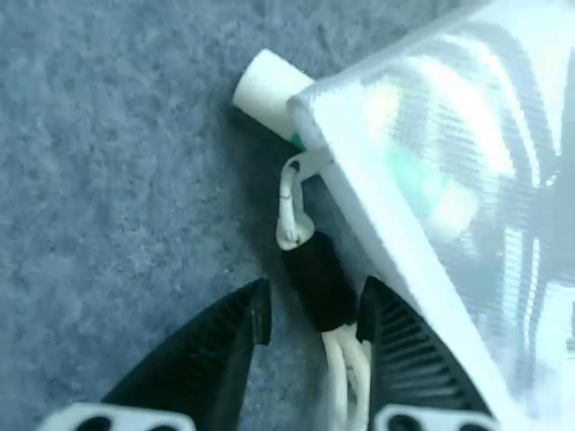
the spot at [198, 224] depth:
13.4 cm.
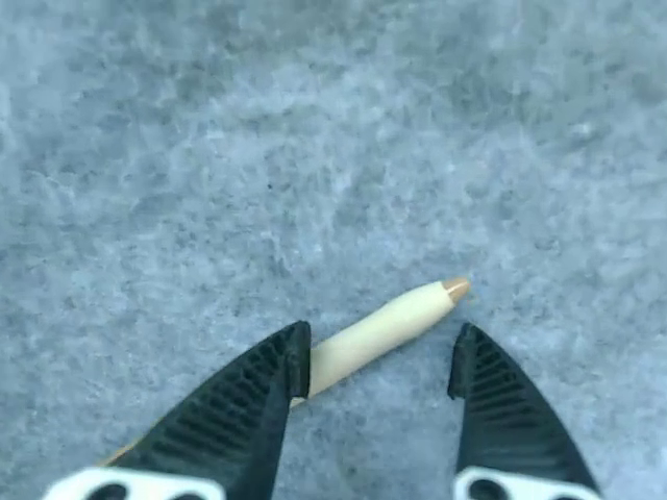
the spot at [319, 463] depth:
13.5 cm.
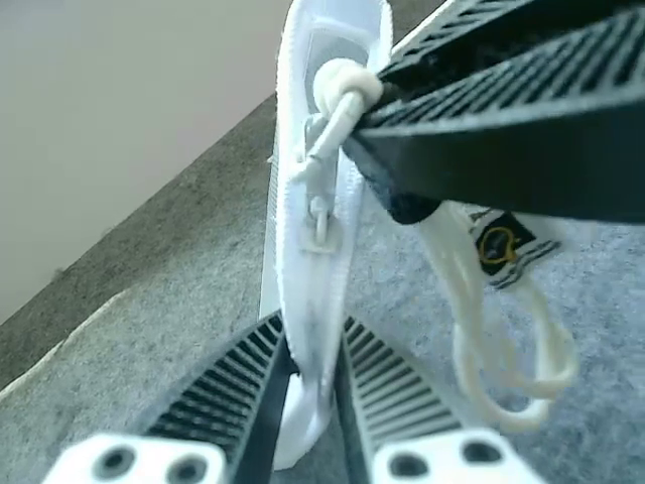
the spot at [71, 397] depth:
33.9 cm.
